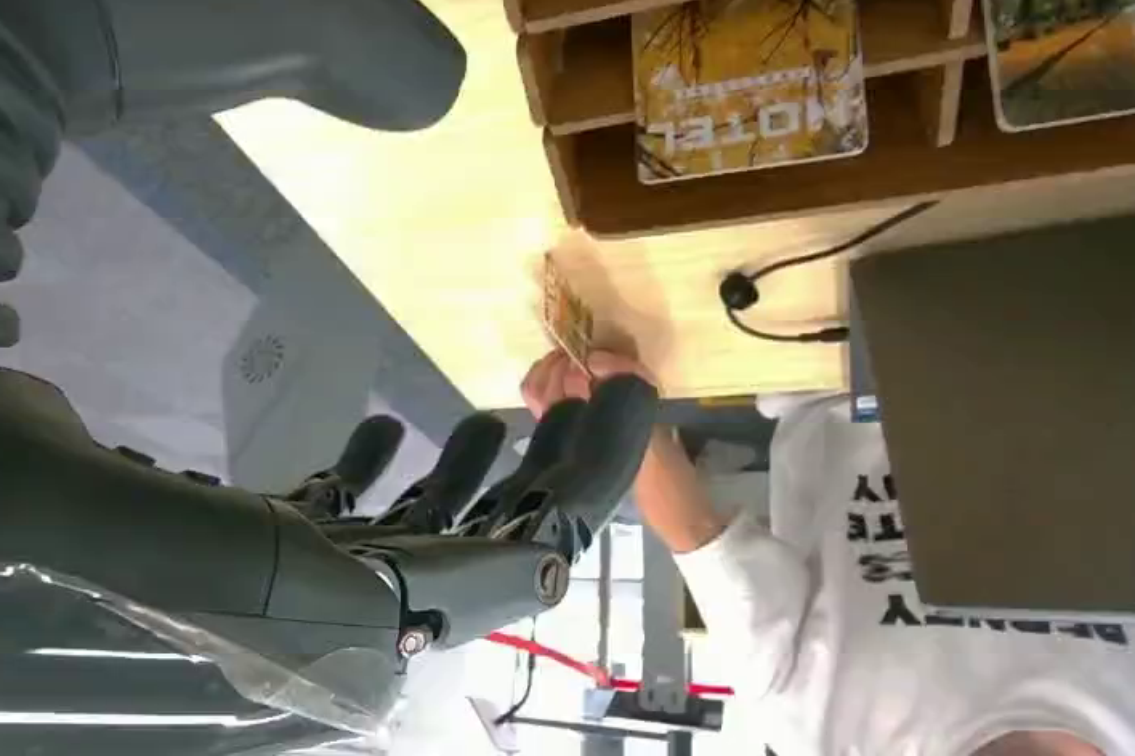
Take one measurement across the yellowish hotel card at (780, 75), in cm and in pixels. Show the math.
Real size ~ 5.1 cm
Endpoints: (633, 94), (861, 66)
Apparent size = sqrt((861 - 633)**2 + (94 - 66)**2) = 230 px
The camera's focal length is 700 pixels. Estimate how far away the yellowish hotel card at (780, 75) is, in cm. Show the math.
Distance = focal length * real size / apparent size = 700 * 5.1 / 230 = 15.5 cm
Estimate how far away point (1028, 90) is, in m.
0.146
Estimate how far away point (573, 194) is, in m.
0.199
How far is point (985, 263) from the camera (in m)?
0.362
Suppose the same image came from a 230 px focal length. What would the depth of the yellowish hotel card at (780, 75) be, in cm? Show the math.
Distance = focal length * real size / apparent size = 230 * 5.1 / 230 = 5.1 cm
